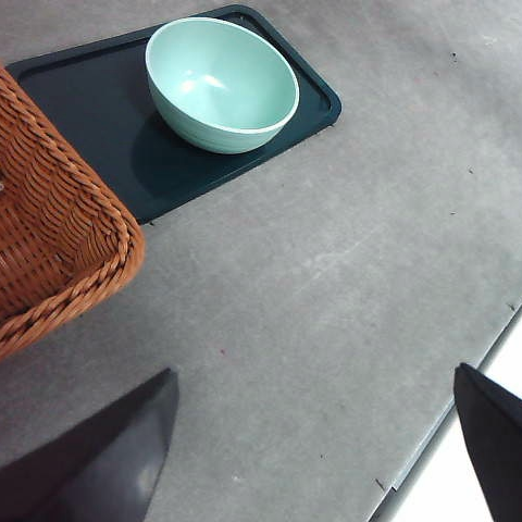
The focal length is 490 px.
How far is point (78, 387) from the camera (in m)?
0.299
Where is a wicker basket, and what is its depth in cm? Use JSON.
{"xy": [52, 244], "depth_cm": 32.2}
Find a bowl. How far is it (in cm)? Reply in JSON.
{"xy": [224, 87], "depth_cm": 44.7}
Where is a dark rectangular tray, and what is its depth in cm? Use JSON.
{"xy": [90, 87], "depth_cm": 40.4}
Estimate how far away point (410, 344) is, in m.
0.406
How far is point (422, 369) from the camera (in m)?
0.399
